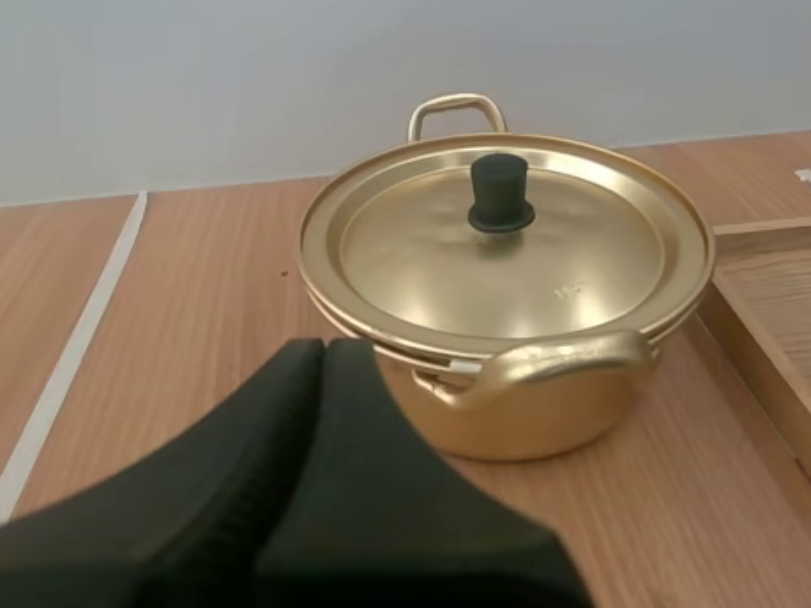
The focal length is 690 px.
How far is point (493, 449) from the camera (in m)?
0.260
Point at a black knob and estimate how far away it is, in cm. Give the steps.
Pixel: (499, 211)
Endpoints: (501, 154), (501, 232)
Apparent size = 232 − 154 = 78 px
Actual size ≈ 3.2 cm
Distance = focal length × actual size / apparent size = 690 × 3.2 / 78 = 28.3 cm
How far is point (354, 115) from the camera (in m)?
0.478
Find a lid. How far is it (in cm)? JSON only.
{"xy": [472, 246], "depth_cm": 27.2}
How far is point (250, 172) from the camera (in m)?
0.493
